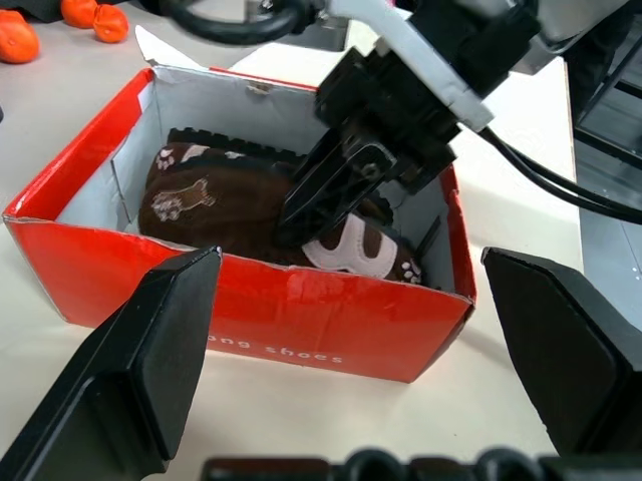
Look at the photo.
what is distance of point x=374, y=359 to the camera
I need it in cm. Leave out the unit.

19.9

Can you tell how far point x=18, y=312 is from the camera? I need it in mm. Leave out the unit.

200

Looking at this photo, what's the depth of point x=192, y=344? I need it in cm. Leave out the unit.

8.1

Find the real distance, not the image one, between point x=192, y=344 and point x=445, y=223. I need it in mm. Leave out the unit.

160

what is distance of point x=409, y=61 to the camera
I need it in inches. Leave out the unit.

5.4

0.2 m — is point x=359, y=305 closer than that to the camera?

Yes

